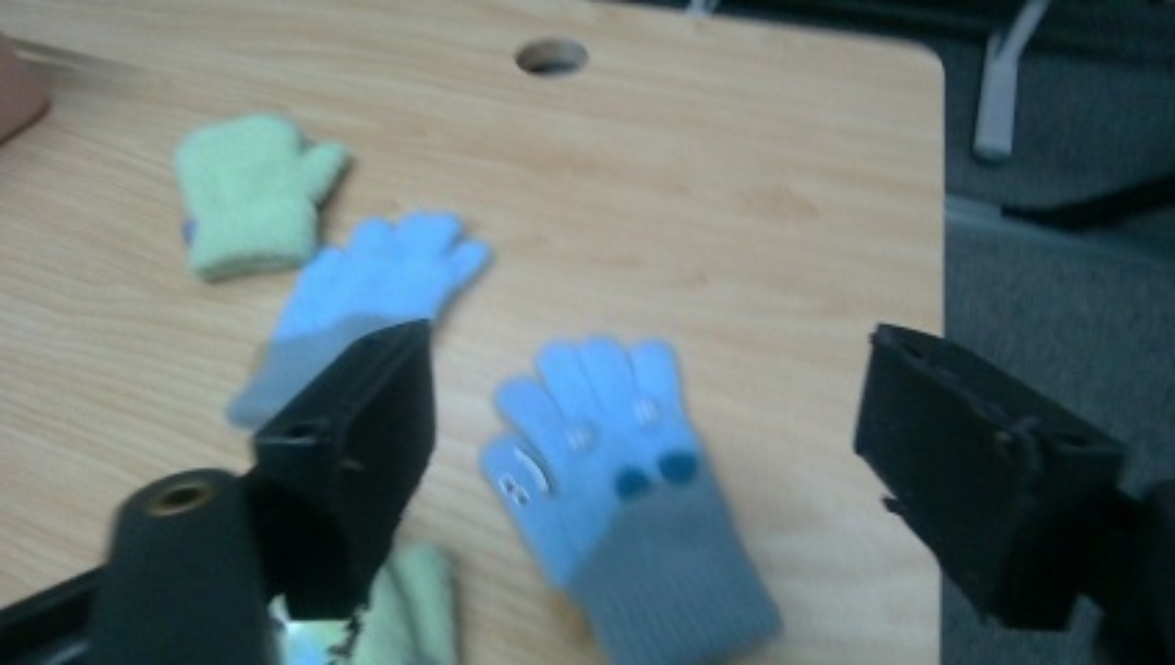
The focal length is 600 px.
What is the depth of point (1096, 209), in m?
1.052
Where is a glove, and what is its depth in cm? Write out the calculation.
Position in the image: (602, 477)
Endpoints: (531, 545), (710, 472)
Apparent span = √((710 - 531)² + (545 - 472)²) = 193 px
Physical span ≈ 6.8 cm
Depth = focal length · physical span / apparent span = 600 · 6.8 / 193 = 21.1 cm
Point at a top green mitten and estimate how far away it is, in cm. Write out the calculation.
Position in the image: (259, 178)
Endpoints: (186, 203), (335, 183)
Apparent span = √((335 - 186)² + (203 - 183)²) = 150 px
Physical span ≈ 7.3 cm
Depth = focal length · physical span / apparent span = 600 · 7.3 / 150 = 29.2 cm
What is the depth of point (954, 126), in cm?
132.4
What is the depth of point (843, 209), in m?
0.313
